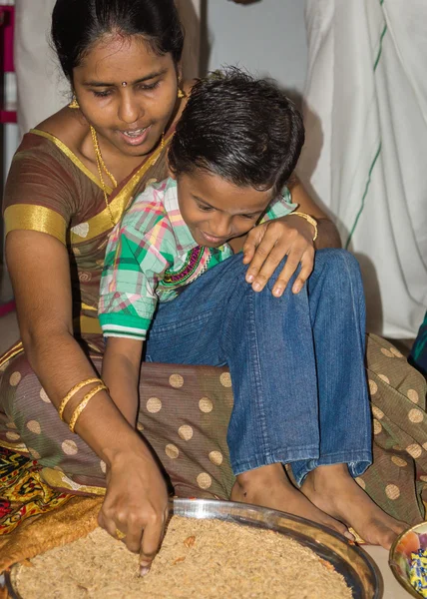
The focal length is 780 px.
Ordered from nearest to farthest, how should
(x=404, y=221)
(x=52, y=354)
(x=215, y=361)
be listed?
(x=52, y=354), (x=215, y=361), (x=404, y=221)

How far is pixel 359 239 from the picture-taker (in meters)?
2.61

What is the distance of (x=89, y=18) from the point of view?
1286mm

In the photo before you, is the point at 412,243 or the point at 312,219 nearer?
the point at 312,219

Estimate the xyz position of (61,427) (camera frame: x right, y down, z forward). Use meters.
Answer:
(-0.28, 0.23, 1.42)

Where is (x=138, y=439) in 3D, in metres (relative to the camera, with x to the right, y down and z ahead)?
(-0.11, 0.20, 1.11)

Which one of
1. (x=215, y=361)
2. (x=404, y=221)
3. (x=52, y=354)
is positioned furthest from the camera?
(x=404, y=221)

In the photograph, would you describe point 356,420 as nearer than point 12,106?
Yes

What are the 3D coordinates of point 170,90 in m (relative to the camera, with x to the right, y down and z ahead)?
(-0.08, -0.37, 1.36)

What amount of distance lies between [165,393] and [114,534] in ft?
1.46

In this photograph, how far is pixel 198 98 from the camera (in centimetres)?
139

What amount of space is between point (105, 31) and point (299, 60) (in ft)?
6.51

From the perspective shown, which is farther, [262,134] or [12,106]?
[12,106]

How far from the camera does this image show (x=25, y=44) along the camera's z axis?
2.37 metres

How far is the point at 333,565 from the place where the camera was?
1.10 meters

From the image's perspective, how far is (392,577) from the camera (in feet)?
3.91

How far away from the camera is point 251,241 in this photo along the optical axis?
137 cm

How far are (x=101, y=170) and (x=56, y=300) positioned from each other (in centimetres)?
35

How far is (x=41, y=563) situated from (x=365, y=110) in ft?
6.00

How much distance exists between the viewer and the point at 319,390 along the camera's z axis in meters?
1.36

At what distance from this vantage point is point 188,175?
1.36 meters

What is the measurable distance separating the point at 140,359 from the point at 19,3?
4.88 feet

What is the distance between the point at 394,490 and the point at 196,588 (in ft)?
1.70
